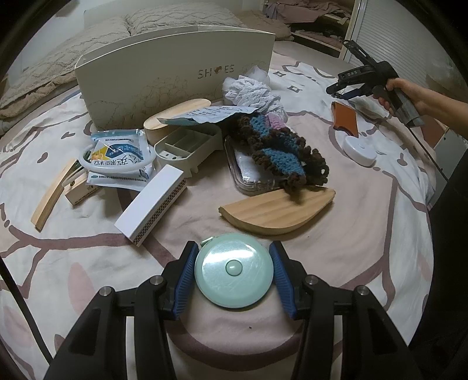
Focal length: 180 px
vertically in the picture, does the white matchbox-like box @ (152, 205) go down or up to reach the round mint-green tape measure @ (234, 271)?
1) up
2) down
2
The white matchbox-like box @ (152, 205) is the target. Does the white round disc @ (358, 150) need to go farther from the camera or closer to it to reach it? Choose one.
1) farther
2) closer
2
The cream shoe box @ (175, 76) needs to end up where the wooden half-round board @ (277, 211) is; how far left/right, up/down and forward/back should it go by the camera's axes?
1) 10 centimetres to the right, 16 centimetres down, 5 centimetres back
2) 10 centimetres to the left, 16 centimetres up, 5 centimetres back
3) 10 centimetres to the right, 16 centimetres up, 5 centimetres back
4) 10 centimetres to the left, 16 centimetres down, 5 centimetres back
1
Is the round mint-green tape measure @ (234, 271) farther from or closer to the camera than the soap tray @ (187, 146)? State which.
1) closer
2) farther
1
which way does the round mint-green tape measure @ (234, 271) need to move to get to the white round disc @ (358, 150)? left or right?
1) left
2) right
2
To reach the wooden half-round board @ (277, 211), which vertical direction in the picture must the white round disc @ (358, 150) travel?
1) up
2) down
2
